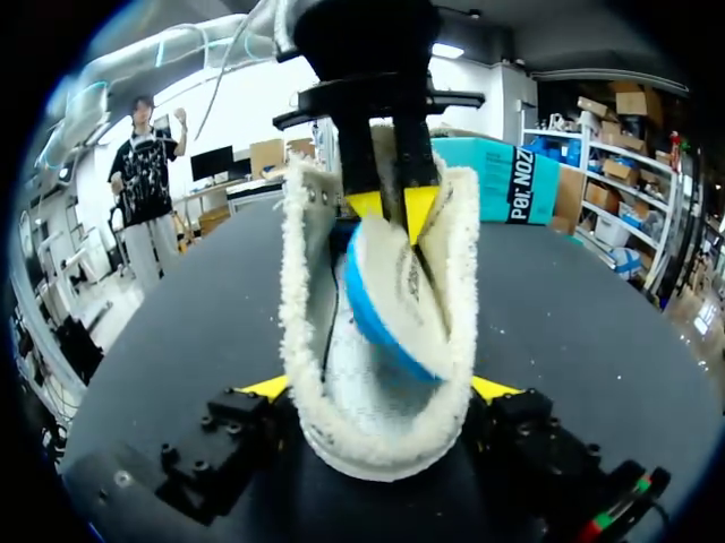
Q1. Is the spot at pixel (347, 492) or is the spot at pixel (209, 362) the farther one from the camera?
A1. The spot at pixel (209, 362)

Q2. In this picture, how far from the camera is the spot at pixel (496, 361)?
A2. 0.132 meters

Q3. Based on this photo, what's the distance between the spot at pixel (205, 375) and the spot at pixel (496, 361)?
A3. 0.188 meters

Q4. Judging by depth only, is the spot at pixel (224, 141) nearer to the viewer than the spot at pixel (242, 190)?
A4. No

